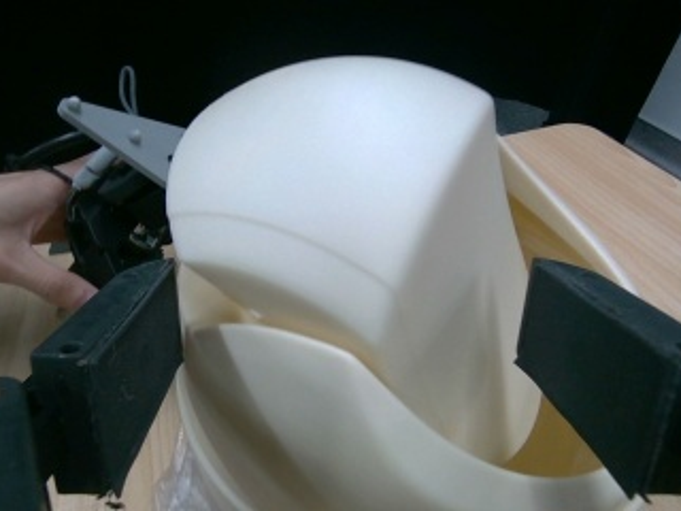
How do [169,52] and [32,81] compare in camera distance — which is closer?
[32,81]

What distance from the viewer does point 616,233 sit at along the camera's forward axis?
14.71 inches

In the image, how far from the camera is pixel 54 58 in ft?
3.186

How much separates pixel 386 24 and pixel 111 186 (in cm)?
129.4

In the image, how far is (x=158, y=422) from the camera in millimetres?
258

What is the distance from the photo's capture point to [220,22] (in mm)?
1127

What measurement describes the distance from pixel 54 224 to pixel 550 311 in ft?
0.821

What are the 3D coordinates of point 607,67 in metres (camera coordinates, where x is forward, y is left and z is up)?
(1.297, -0.725, 0.513)

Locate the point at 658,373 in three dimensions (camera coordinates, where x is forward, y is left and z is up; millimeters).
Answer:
(67, -44, -17)

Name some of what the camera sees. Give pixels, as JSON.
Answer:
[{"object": "cream rounded lid", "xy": [341, 224]}]

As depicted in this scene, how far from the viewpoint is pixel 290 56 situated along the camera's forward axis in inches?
50.04

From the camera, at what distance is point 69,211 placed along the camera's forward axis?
238mm

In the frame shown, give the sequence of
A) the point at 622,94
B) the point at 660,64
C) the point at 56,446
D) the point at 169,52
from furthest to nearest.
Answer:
1. the point at 622,94
2. the point at 660,64
3. the point at 169,52
4. the point at 56,446

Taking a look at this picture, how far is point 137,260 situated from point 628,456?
0.786 feet

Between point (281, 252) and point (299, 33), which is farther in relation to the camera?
point (299, 33)

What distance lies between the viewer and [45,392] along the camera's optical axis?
5.9 centimetres

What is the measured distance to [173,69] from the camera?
1141 millimetres

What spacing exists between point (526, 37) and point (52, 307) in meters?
1.599
